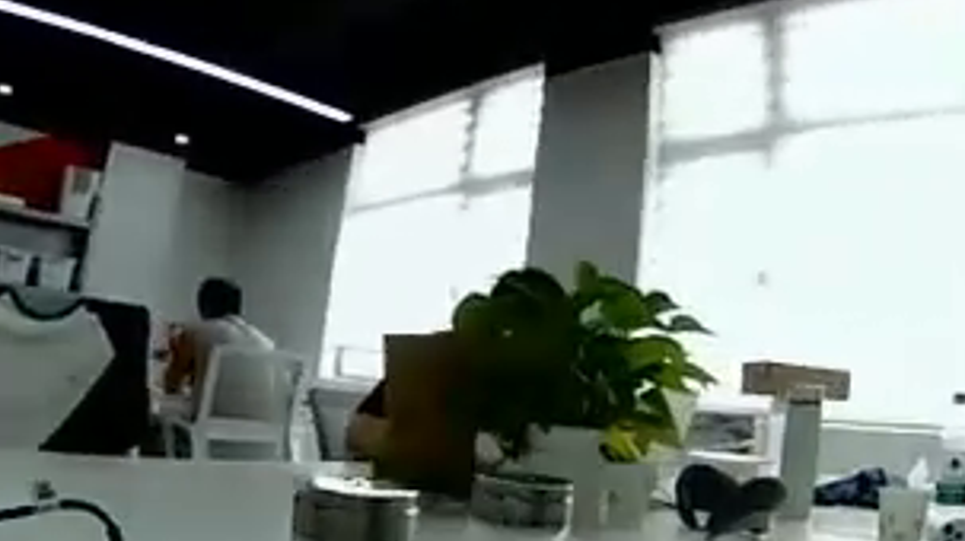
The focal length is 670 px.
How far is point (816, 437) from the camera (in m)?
1.02
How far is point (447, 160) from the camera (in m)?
3.80
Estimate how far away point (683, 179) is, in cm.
274.6
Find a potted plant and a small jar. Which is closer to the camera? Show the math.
Potted plant: pixel (578, 370), depth ≈ 92.6 cm
Small jar: pixel (351, 526), depth ≈ 25.2 cm
Compare the depths: 25.2 < 92.6
Answer: small jar
